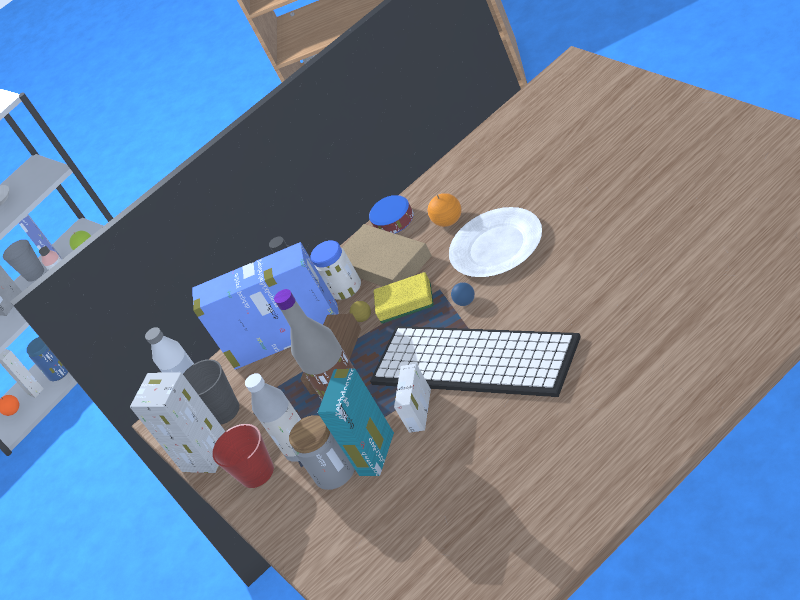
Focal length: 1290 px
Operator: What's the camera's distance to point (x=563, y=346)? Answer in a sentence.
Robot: I'd say 7.0 ft.
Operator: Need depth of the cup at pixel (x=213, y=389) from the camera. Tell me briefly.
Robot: Maybe 7.5 ft.
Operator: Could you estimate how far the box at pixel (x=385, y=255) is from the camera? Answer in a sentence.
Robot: It's 8.1 ft away.
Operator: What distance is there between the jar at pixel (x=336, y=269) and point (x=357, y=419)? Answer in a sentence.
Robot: That's roughly 1.4 ft.
